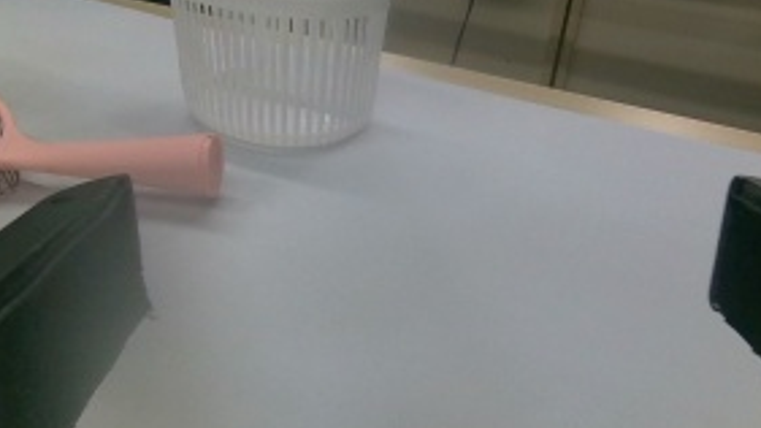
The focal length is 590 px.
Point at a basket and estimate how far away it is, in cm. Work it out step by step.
Position in the image: (283, 55)
Edges: (177, 36), (389, 5)
Span in the image = √((389 − 177)² + (36 − 5)²) = 214 px
Actual span ≈ 12.6 cm
Distance from the camera = focal length × actual span ÷ span in the image = 590 × 12.6 ÷ 214 = 34.7 cm
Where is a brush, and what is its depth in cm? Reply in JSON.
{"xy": [4, 147], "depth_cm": 27.9}
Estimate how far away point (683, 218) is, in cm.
31.6
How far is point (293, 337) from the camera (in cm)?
22.2
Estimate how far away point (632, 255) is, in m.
0.28
